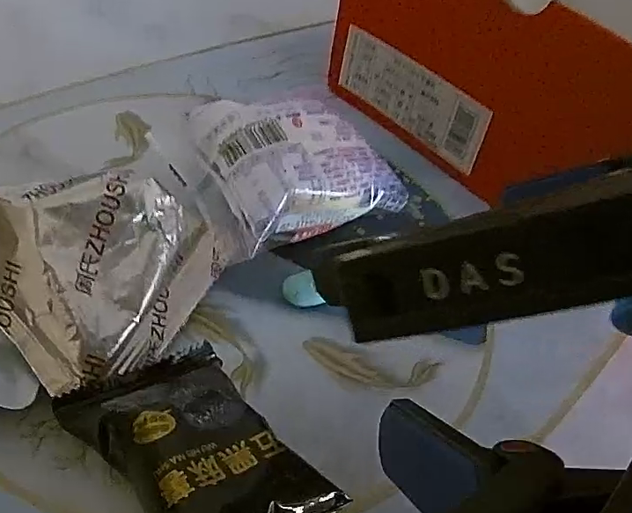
Give me the range from the camera to pixel (x=59, y=502). [centimeters] Roughly is fine. About 17 cm.
distance from camera to pixel (x=179, y=216)? [centimeters] Roughly is fine. About 22 cm.
I need to know which is nearer the camera, pixel (x=127, y=165) or pixel (x=27, y=464). Pixel (x=27, y=464).
Find the depth of pixel (x=617, y=233). [centimeters] Roughly is fine. About 11 cm.
From where this photo was taken, how far away is pixel (x=493, y=353)? [centimeters] Roughly is fine. About 26 cm.
